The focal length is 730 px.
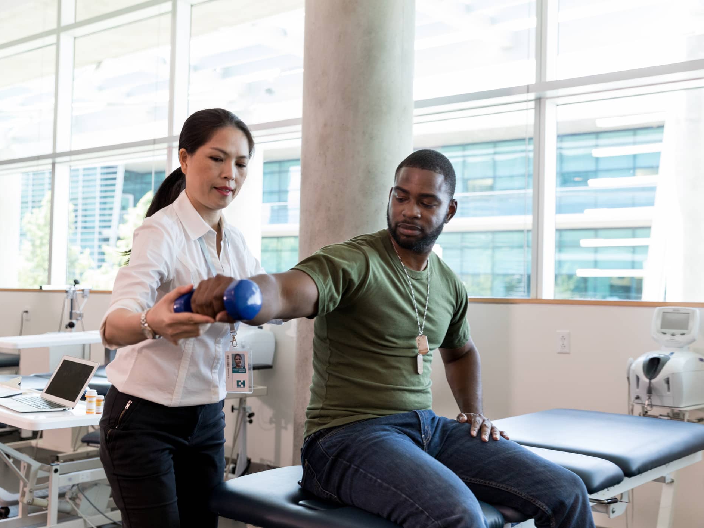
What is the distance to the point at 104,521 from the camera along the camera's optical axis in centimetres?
328

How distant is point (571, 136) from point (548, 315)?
102cm

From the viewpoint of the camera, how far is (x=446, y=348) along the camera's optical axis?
2.05m

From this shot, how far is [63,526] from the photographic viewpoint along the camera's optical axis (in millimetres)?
2974

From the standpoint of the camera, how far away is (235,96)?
5.41 meters

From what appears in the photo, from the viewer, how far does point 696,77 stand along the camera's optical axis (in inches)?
138

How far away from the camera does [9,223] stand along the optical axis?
7148 millimetres

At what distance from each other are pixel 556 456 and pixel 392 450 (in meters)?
0.70

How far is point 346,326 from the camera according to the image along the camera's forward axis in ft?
5.38

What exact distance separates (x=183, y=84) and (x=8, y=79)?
8.52 feet

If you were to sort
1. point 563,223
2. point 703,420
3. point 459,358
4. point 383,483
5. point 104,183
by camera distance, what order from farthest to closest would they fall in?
1. point 104,183
2. point 563,223
3. point 703,420
4. point 459,358
5. point 383,483

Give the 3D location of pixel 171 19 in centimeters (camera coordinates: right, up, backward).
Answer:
(-141, 191, -576)

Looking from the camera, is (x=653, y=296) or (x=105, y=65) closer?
(x=653, y=296)

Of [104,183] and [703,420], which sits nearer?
[703,420]

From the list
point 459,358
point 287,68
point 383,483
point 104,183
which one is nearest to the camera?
point 383,483

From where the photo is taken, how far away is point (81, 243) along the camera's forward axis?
6421mm

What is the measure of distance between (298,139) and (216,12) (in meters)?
1.36

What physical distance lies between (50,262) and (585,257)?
4.71 meters

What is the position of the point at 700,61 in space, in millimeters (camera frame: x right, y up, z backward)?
(1637, 951, -3417)

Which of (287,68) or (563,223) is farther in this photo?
(287,68)

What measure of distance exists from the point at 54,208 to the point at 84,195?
0.32 meters

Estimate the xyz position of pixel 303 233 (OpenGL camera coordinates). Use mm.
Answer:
(-235, 145, -3557)

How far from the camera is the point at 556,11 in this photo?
12.9 ft
